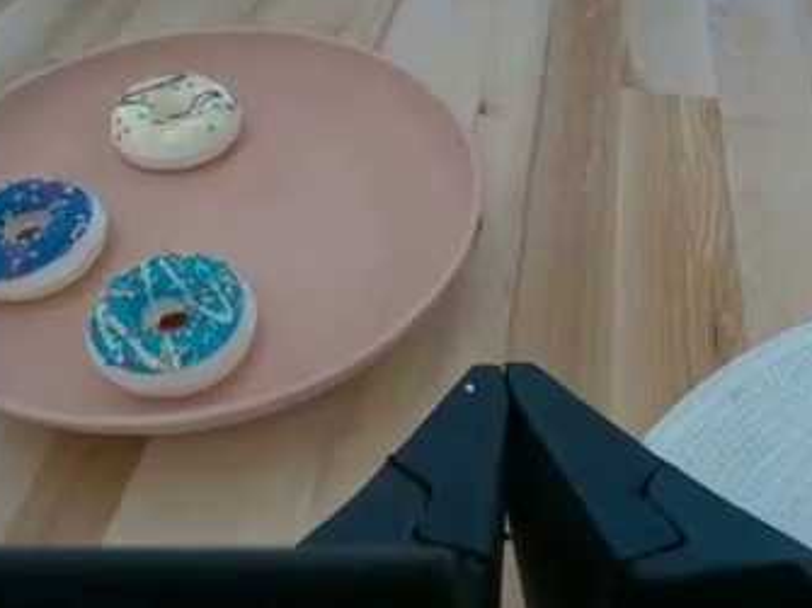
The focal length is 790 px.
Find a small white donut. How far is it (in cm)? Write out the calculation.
Position in the image: (175, 112)
Endpoints: (112, 121), (241, 121)
Apparent span = 241 - 112 = 129 px
Actual span ~ 4.8 cm
Distance = focal length * actual span / apparent span = 790 * 4.8 / 129 = 29.4 cm
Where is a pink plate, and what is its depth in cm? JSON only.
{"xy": [330, 207], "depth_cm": 29.4}
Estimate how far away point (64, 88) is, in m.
0.316
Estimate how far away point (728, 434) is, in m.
0.231
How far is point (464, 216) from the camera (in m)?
0.271
